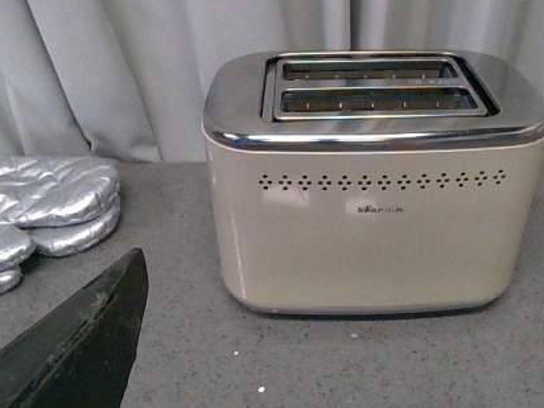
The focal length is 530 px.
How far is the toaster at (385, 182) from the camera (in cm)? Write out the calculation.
Actual span ≈ 23.1 cm
Edge pixels: (210, 182), (535, 182)
Apparent span = 535 - 210 = 325 px
Distance from the camera = focal length × actual span / apparent span = 530 × 23.1 / 325 = 37.7 cm
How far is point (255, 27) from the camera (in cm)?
55.2
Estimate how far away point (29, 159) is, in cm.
57.0
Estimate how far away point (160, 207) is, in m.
0.57
